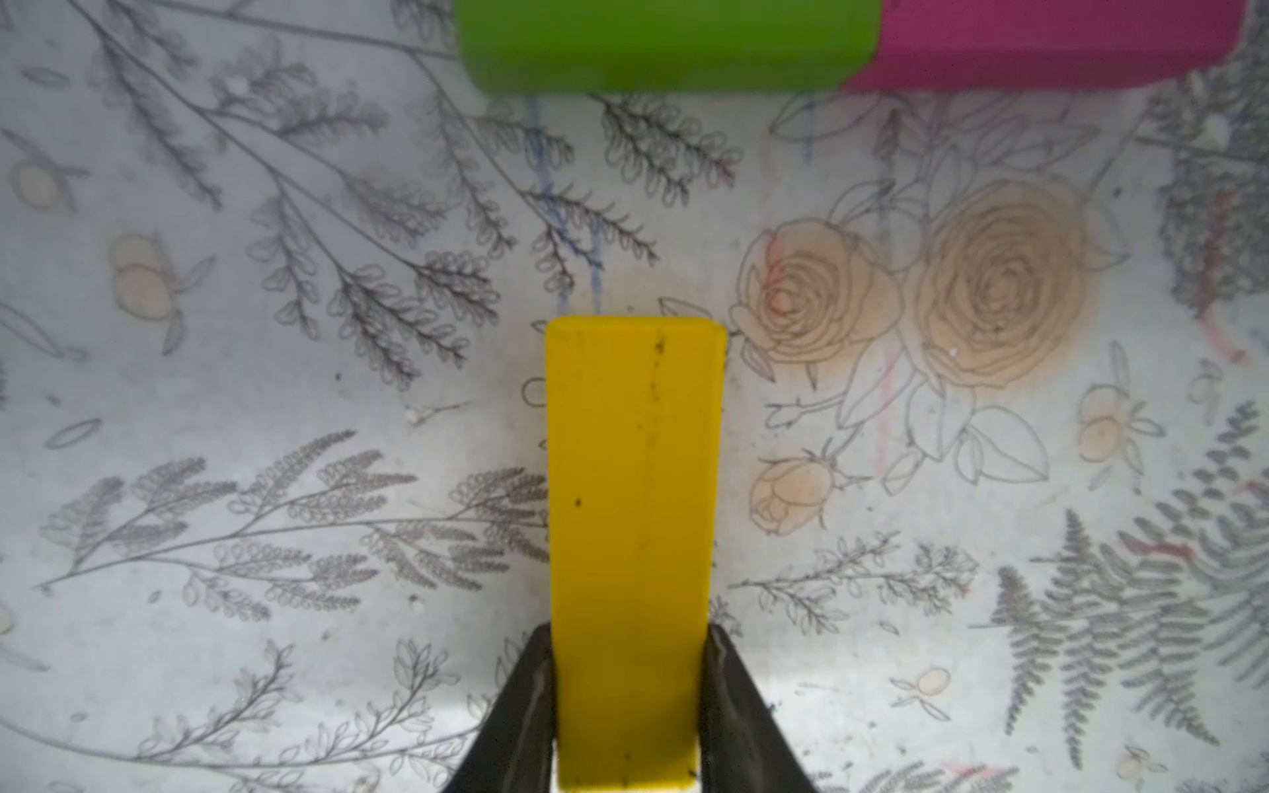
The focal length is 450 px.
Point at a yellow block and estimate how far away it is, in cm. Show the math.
Location: (641, 665)
Opposite edges: (551, 553), (710, 553)
Size in the image = 710 - 551 = 159 px
Real size ~ 2.8 cm
Depth = focal length * real size / size in the image = 450 * 2.8 / 159 = 7.9 cm
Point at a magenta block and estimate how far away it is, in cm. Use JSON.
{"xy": [949, 45], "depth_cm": 6.6}
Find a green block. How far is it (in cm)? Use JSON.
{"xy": [531, 45], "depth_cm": 6.1}
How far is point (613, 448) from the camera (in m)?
0.075
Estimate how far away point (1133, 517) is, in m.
0.107
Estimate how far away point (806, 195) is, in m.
0.083
